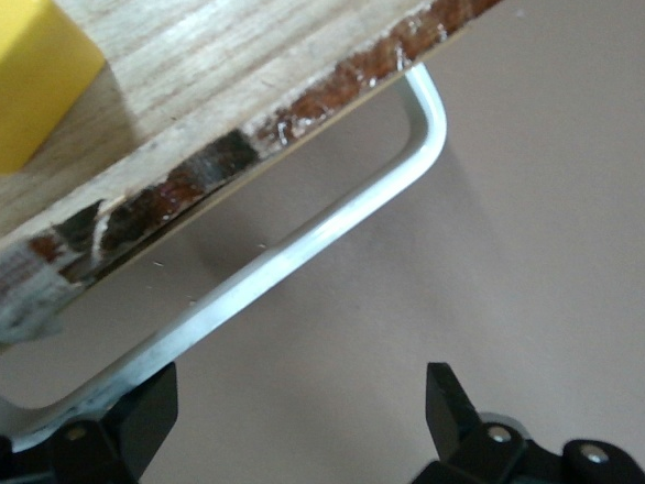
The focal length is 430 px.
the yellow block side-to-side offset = Left: 5.6 cm.
